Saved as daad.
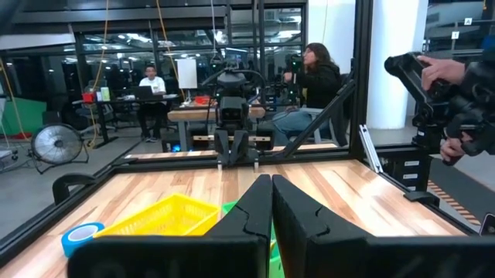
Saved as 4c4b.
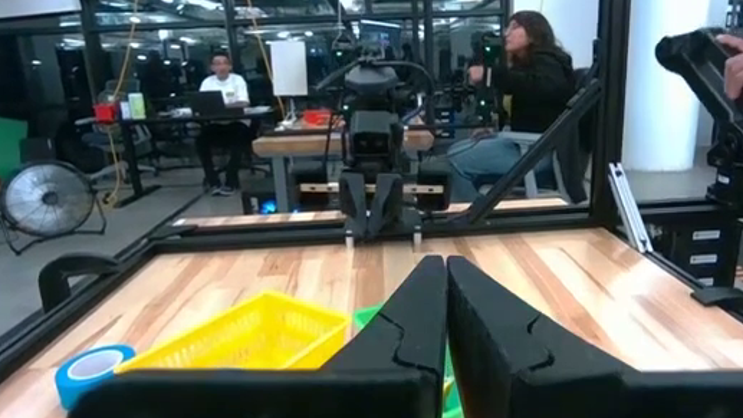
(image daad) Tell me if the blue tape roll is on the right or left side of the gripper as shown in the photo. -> Left
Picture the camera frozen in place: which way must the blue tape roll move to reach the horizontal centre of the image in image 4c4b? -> Right
